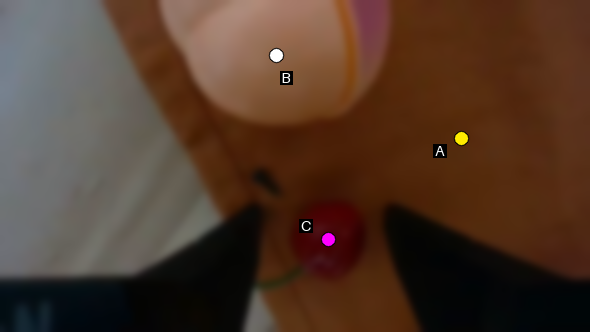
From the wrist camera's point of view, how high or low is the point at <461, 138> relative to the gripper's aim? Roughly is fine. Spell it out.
three centimetres up
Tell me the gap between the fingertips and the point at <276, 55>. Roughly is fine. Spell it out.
seven centimetres
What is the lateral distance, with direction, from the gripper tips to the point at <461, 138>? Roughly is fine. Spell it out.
five centimetres to the right
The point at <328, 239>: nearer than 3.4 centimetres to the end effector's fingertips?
yes
